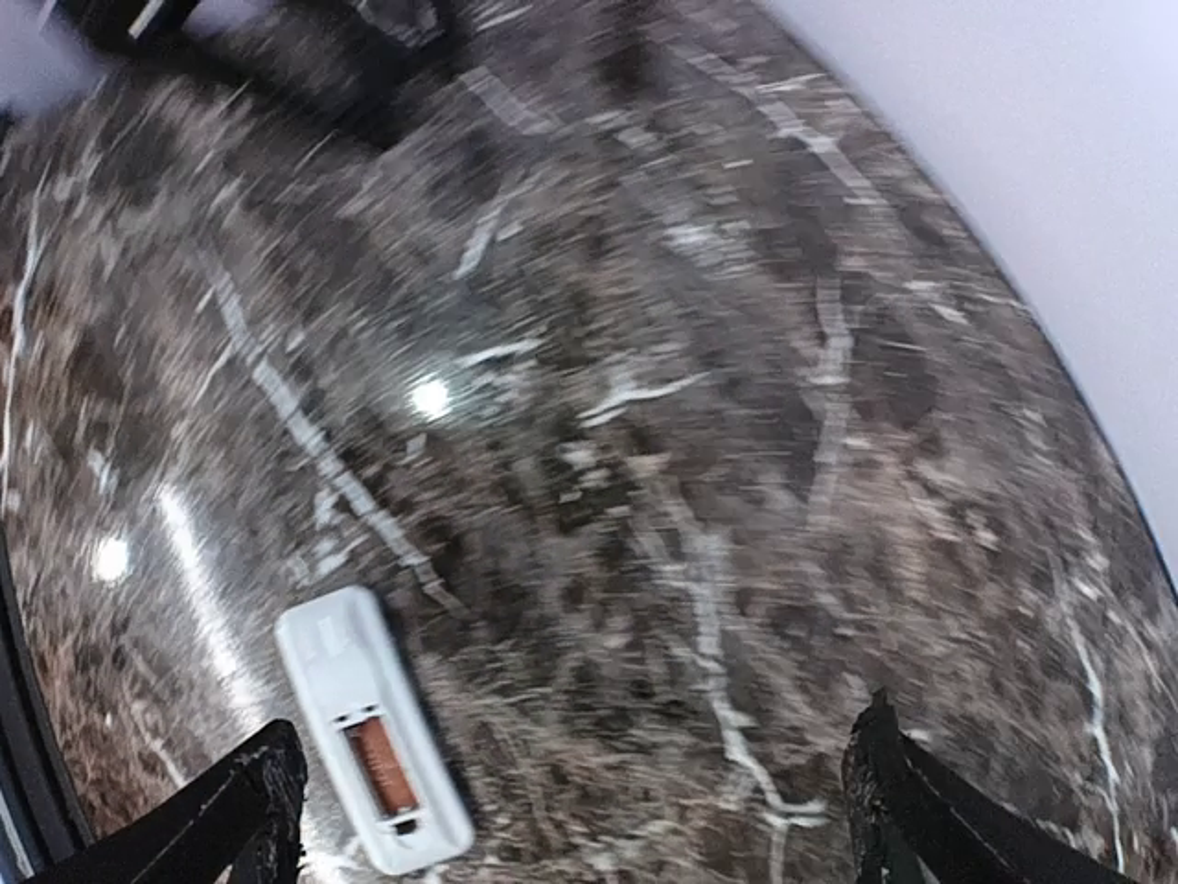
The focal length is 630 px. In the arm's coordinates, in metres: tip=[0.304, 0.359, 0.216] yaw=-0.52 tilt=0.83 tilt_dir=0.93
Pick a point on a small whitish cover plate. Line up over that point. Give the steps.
Small whitish cover plate: pixel (358, 700)
Where the gripper would land: (520, 709)
Offset right in the image: about -0.071 m
Offset up in the image: about 0.002 m
Image right, in the arm's axes = (cos(yaw), sin(yaw)) = (cos(-0.52), sin(-0.52)) = (0.868, -0.497)
Image up, in the arm's axes = (-sin(yaw), cos(yaw)) = (0.497, 0.868)
Move = offset right * image right + offset up * image up = -0.071 * (0.868, -0.497) + 0.002 * (0.497, 0.868) = (-0.061, 0.037) m
Target = tip + move = (0.304, 0.359) + (-0.061, 0.037) = (0.243, 0.396) m
Length of the move = sqrt((-0.061)^2 + 0.037^2) = 0.071 m
Lined up before the move (within 0.02 m)? 0.071 >= 0.02, so no
